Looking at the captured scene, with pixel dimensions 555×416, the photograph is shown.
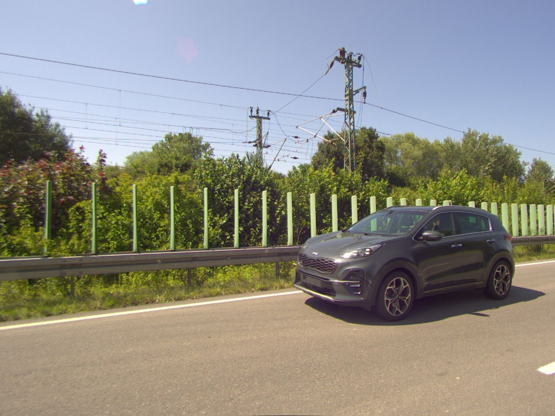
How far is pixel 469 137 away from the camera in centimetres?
6837

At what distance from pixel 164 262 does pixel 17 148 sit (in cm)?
3440

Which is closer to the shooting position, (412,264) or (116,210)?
(412,264)

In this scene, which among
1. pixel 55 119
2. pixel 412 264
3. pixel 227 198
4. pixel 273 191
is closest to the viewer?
pixel 412 264

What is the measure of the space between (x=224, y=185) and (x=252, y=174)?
1.29 m

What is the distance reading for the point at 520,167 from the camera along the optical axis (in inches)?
2907

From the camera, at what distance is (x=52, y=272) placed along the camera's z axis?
552 cm

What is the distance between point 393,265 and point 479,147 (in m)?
75.2

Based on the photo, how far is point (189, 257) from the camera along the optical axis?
660cm

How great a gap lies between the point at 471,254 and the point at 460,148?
238 feet

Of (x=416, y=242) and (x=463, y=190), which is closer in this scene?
(x=416, y=242)

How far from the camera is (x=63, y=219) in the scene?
8434 millimetres

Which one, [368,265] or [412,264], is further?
[368,265]

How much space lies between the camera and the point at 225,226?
1011cm

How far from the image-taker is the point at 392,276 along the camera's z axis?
520 cm

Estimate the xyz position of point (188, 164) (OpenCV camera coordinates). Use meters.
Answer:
(-9.46, -4.42, 36.86)

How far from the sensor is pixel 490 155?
64253 mm

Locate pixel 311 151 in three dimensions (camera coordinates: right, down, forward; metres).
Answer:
(5.34, -8.37, 52.83)

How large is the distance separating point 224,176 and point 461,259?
7424 millimetres

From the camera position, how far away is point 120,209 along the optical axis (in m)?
8.93

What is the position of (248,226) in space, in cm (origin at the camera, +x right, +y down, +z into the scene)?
(-86, 55, 1048)

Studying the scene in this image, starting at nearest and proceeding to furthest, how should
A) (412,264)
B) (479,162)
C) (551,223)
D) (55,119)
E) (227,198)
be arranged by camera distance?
(412,264) < (227,198) < (551,223) < (55,119) < (479,162)

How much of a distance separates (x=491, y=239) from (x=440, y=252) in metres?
1.49
